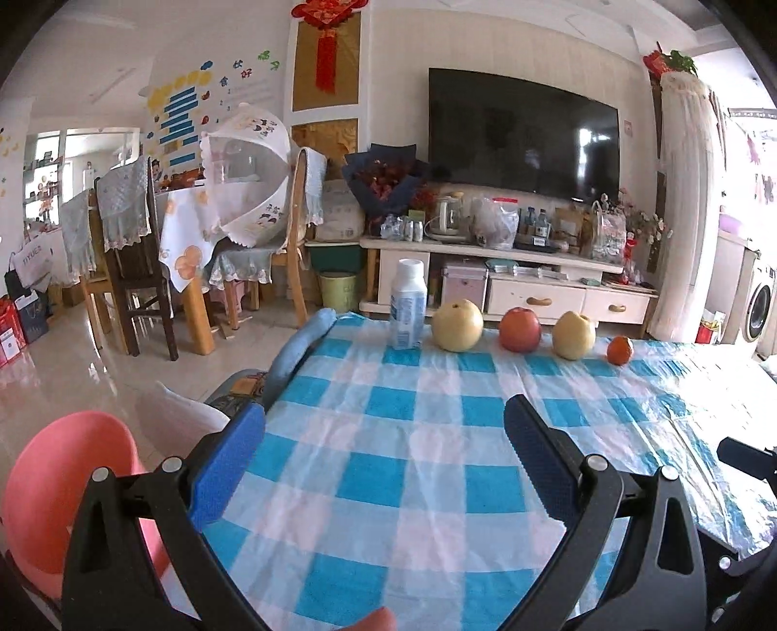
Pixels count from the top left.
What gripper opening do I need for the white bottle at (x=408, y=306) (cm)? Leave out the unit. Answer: 5.2
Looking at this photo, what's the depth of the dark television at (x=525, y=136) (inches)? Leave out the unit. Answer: 51.5
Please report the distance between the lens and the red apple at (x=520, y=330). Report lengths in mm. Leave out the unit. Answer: 436
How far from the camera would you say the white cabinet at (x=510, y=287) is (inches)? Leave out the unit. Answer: 54.7
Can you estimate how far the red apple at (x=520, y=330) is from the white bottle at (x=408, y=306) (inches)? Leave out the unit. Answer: 7.2
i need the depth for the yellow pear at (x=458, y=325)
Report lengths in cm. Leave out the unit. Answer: 43.3
